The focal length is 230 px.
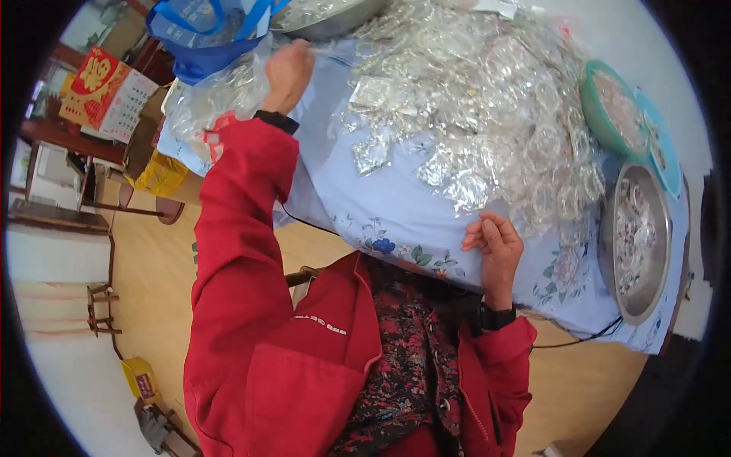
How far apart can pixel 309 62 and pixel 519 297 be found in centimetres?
53.5

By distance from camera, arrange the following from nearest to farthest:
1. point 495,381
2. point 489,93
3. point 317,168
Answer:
1. point 495,381
2. point 489,93
3. point 317,168

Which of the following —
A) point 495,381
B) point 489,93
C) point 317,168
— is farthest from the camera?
point 317,168

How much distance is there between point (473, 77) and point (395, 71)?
14.1 centimetres

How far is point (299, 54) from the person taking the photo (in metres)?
0.274

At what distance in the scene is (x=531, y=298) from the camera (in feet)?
1.065

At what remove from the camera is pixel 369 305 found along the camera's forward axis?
284 millimetres

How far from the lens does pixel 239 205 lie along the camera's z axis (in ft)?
0.902

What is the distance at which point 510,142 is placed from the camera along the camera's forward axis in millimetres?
296

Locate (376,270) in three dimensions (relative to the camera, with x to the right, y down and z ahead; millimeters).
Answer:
(26, 96, 514)

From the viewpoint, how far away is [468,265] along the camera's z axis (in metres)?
0.350

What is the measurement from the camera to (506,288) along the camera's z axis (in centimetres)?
28.6

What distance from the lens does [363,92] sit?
0.369m

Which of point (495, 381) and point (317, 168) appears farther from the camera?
point (317, 168)

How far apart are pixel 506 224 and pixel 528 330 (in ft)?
0.587

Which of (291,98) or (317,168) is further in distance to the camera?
(317,168)

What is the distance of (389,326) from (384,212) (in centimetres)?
18.1

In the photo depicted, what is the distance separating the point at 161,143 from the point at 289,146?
25.46 inches

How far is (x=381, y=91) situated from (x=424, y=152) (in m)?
0.134

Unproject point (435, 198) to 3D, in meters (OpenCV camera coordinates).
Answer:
(0.115, -0.047, 0.367)

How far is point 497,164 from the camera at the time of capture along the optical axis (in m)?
0.316

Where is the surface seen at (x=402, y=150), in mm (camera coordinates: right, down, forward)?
(64, -129, 376)
